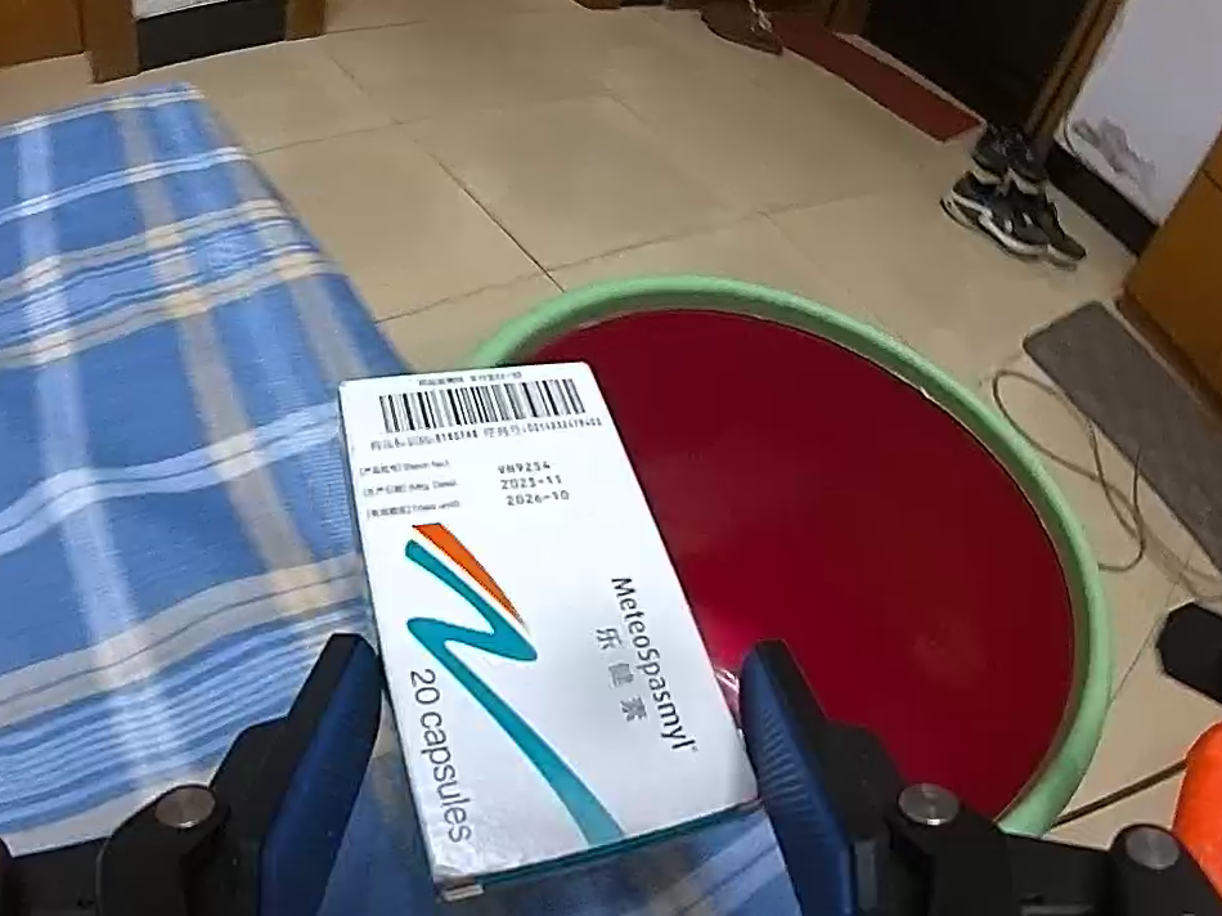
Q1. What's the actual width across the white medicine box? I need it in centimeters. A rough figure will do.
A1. 5 cm

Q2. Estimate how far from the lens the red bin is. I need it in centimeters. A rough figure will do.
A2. 23 cm

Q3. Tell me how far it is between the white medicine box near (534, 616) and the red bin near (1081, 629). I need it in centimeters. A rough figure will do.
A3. 22 cm

